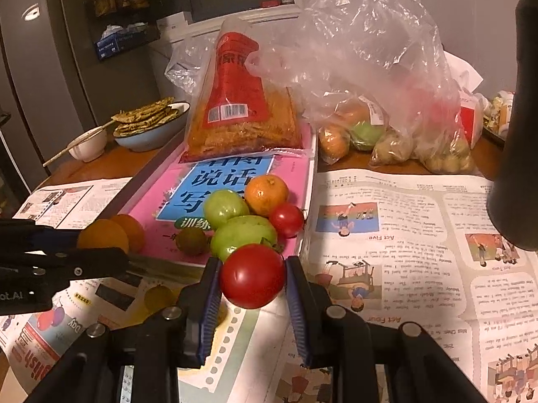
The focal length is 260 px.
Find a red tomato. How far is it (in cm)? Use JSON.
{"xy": [254, 272], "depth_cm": 10.5}
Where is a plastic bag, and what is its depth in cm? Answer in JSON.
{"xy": [242, 113], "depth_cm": 33.3}
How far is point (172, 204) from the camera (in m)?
0.296
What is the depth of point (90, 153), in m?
0.513
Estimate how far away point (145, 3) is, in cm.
90.6
